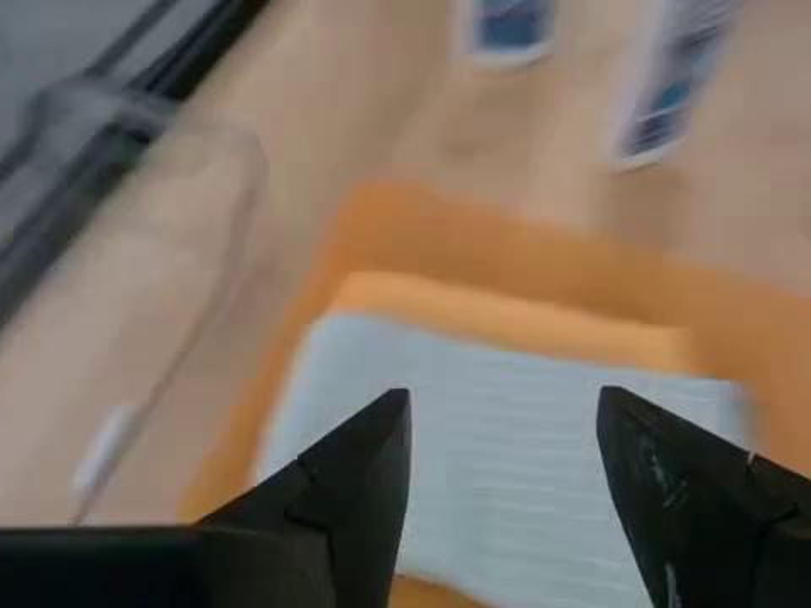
how far till the fingertips are even with the grey folded cloth at <495, 441>
(a) 16 centimeters (b) 9 centimeters
=> b
